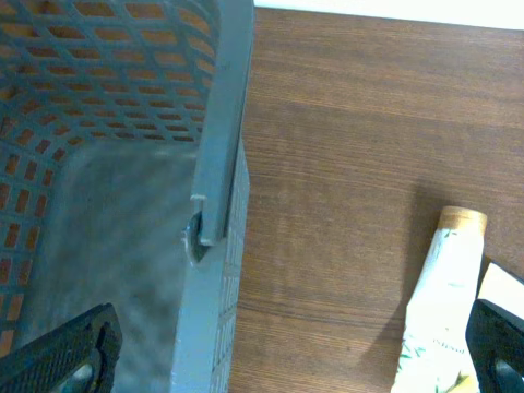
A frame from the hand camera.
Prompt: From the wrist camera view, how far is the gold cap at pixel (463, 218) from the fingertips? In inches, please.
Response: Around 13.5 in

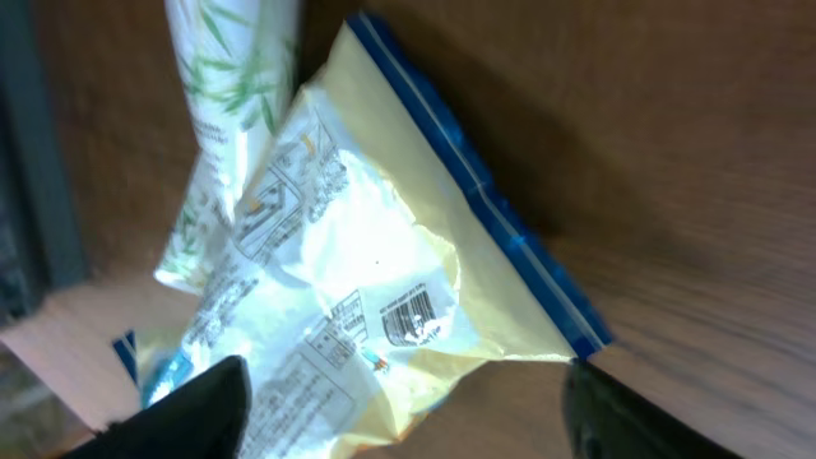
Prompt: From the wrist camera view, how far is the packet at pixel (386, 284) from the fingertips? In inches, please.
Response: Around 1.9 in

